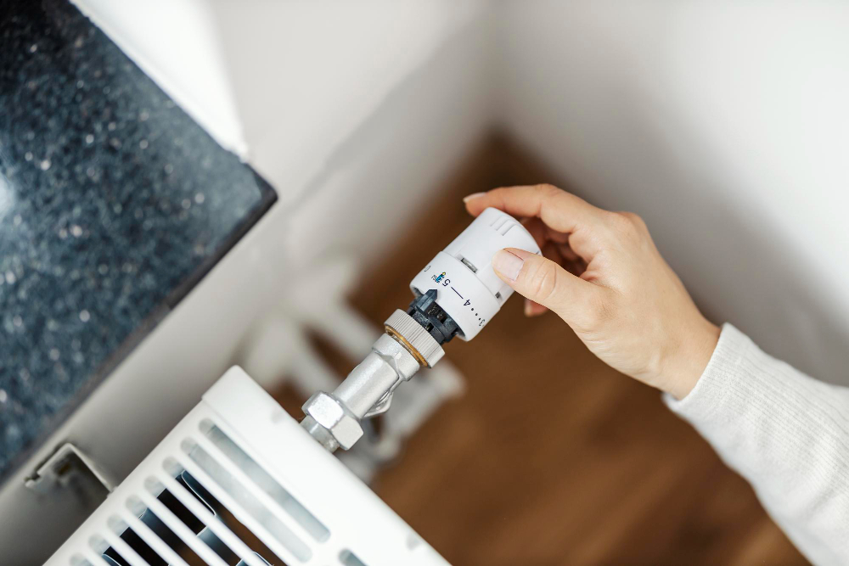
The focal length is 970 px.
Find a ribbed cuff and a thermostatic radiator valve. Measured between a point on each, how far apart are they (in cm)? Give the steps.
Ribbed cuff: at (714, 378), depth ≈ 66.9 cm
Thermostatic radiator valve: at (423, 327), depth ≈ 61.2 cm
Gap in the image plane ≈ 20.4 cm
Depth gap = 66.9 − 61.2 = 5.7 cm
Straight-line distance = √(gap in the image plane² + depth gap²) = √(20.4² + 5.7²) = 21.2 cm
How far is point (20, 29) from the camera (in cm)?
61.0
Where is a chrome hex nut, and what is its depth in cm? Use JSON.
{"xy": [334, 418], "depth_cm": 59.1}
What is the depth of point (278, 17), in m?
0.553
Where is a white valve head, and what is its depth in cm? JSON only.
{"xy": [473, 271], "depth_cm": 61.0}
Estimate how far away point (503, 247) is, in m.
0.617
